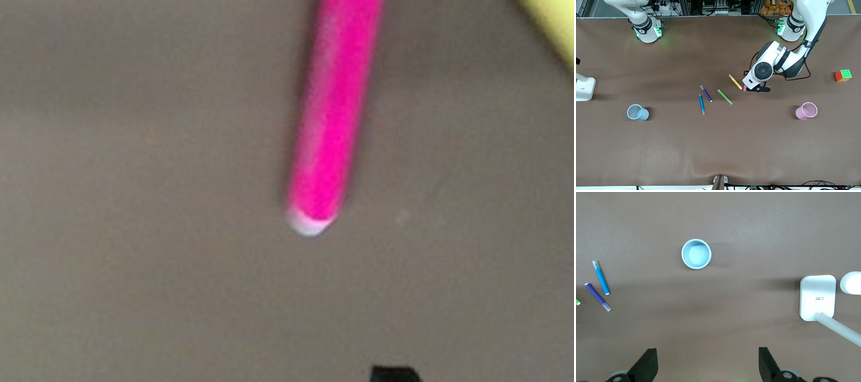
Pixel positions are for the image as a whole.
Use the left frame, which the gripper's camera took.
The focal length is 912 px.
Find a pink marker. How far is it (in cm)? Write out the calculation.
Location: (338, 54)
Endpoints: (316, 15), (379, 27)
Size in pixels = sqrt((379 - 316)**2 + (27 - 15)**2) = 64 px
Physical size ~ 1.7 cm
Distance = focal length * physical size / size in pixels = 912 * 1.7 / 64 = 24.2 cm
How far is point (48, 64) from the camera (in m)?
0.275
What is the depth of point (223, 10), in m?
0.258
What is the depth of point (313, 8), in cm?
25.5
